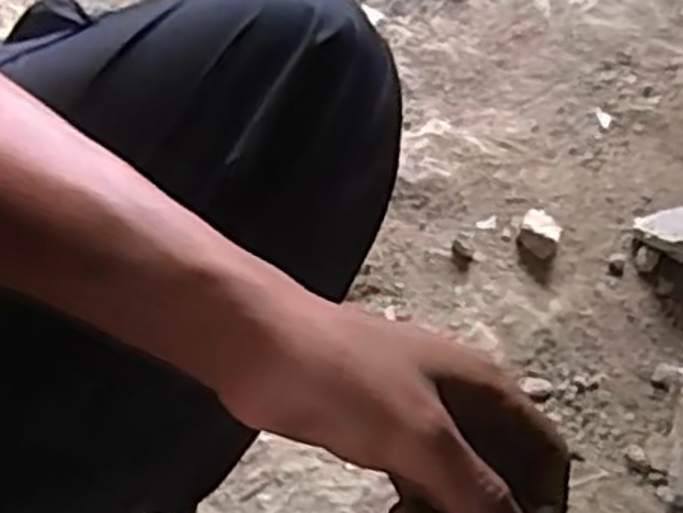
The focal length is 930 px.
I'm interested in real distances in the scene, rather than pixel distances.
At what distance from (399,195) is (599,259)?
16.7 cm

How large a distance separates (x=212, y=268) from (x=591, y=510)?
41.8 cm

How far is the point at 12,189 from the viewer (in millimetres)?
345

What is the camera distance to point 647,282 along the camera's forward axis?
73.6cm

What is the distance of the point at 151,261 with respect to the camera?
1.107 ft

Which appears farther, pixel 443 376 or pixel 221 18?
pixel 221 18

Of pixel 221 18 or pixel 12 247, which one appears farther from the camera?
pixel 221 18

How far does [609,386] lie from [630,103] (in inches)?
10.28

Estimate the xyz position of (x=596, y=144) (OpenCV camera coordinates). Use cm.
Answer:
(21.4, -9.4, 80.0)

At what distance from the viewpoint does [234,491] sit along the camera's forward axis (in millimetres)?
654

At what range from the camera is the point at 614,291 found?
735 mm

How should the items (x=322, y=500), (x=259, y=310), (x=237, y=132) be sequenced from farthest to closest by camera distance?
(x=322, y=500) → (x=237, y=132) → (x=259, y=310)

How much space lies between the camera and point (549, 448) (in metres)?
0.357

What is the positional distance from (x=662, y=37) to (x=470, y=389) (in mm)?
612

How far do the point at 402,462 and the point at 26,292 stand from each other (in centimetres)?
16.6

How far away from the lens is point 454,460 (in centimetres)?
31.7

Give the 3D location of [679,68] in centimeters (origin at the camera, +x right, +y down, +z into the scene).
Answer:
(29.3, -16.2, 83.3)

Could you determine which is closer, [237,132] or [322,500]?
[237,132]

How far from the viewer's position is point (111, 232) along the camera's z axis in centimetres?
34.0

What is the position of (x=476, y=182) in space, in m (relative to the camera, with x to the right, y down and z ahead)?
(0.111, -0.061, 0.781)

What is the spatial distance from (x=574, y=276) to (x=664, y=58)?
233 millimetres

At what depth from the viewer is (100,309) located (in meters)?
0.359

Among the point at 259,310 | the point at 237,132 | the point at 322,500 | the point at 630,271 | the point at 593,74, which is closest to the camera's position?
the point at 259,310
